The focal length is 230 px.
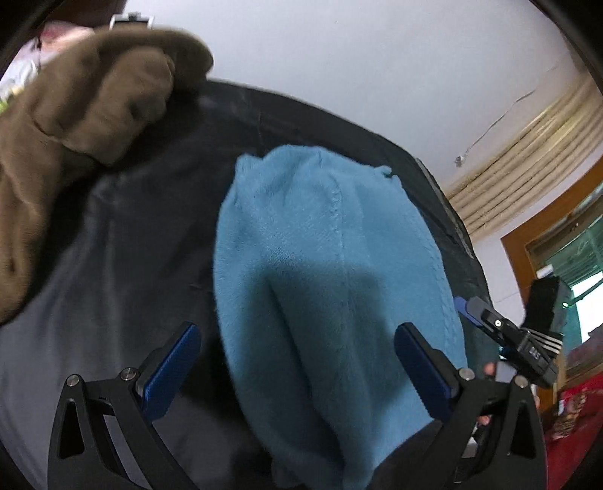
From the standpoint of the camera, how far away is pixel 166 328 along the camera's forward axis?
130 mm

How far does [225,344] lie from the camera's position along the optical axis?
0.12 metres

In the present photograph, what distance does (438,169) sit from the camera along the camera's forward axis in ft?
3.45

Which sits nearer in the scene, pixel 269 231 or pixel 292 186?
pixel 269 231

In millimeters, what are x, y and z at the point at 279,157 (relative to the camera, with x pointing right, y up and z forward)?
(-13, 74, 162)

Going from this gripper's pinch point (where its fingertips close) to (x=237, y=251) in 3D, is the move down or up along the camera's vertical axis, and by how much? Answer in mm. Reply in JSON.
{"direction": "up", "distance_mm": 37}

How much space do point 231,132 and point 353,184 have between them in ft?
0.56

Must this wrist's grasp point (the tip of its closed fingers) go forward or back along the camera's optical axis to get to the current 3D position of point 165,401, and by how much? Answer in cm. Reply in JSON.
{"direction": "back", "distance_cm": 6.6}

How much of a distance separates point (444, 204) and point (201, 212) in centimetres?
63.9

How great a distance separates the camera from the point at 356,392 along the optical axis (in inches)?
4.38

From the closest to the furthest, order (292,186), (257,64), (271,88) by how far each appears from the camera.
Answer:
(292,186)
(257,64)
(271,88)

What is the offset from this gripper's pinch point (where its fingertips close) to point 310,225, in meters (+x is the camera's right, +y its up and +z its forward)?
(0.009, 0.056, 0.029)

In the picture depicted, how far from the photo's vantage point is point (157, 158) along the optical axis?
0.18 metres

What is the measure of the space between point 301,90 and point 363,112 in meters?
0.29

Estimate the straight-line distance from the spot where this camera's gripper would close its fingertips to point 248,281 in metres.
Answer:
0.04

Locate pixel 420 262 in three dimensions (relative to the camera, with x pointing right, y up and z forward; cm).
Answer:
(11.1, -0.5, 18.7)

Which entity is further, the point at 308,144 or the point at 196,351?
the point at 308,144

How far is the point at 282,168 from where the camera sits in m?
0.16

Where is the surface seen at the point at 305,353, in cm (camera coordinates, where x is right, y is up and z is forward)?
(0.4, -5.4, 12.0)

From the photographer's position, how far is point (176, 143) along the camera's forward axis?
0.20 m

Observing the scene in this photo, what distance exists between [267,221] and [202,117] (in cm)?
21.3

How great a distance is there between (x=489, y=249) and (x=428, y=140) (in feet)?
2.26

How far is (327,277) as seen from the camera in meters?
0.14

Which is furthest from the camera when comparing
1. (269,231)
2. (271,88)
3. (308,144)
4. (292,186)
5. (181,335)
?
(271,88)

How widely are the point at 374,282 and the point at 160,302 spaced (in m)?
0.15

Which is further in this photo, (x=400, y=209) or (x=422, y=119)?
(x=422, y=119)

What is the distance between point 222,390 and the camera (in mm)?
129
